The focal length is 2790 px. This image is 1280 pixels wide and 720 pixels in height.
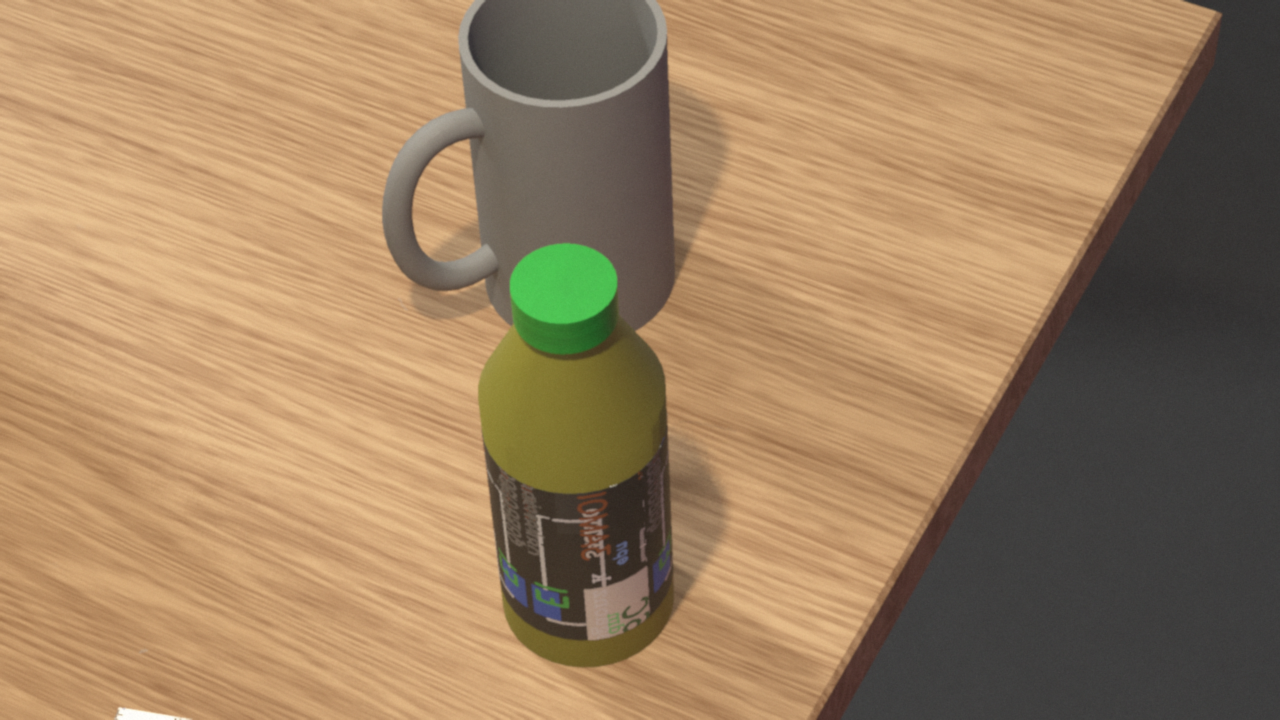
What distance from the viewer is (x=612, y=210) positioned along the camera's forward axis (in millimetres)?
911

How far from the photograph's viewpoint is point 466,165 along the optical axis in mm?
1016

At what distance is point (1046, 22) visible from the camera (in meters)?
1.056

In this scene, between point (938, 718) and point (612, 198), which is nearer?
point (612, 198)

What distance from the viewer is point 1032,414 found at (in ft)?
6.789

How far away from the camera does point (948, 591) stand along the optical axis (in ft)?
6.455

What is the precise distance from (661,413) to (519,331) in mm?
53

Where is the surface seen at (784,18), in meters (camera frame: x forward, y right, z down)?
(1.062, 0.055, -0.130)

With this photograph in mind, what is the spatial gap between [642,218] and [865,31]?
17.5cm

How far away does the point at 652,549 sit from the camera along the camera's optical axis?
0.843 meters

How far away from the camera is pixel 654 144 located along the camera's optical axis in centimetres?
90.6

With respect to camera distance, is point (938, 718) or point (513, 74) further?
point (938, 718)

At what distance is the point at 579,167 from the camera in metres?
0.892

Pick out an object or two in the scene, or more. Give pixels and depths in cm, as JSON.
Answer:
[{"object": "mug", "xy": [554, 148], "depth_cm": 88.5}]

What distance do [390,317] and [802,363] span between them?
0.473 feet

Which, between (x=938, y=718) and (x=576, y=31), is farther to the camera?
(x=938, y=718)

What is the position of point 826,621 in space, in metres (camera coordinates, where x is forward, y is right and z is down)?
(0.880, 0.059, 0.082)

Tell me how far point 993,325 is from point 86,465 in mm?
311
